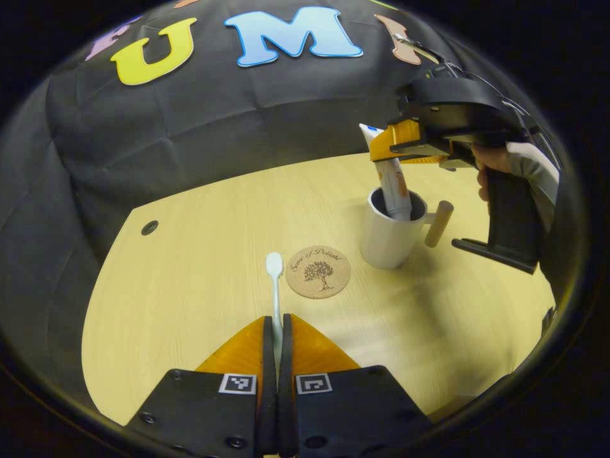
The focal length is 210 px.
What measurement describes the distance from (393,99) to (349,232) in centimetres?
63.3

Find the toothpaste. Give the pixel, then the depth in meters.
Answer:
(393, 184), 0.225 meters

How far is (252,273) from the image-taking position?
29.7 centimetres

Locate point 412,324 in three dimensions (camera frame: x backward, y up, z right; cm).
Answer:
(-21.6, -13.9, 14.9)

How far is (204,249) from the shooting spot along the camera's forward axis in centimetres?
34.1

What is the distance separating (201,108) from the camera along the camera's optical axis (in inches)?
18.37

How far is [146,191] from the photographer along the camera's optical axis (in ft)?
1.96

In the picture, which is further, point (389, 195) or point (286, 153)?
point (286, 153)

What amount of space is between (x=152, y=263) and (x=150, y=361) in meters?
0.22

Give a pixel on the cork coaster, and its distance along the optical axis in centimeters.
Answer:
(318, 272), 29.2 centimeters

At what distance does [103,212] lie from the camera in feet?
1.92

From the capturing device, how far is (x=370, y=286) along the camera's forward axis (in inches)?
10.60

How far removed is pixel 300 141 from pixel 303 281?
0.55 meters

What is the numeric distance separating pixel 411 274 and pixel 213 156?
66.4 centimetres

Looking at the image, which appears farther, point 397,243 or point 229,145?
point 229,145

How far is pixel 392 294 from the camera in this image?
25.5 cm

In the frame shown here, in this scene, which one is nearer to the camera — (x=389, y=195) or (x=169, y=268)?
(x=389, y=195)

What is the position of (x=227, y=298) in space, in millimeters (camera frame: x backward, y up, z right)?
(-263, -114, -109)

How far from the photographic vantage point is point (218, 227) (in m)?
0.38

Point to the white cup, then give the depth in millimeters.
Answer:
[386,236], 241 millimeters

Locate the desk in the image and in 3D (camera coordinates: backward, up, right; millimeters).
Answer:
(188, 299), at (-260, -124, -178)
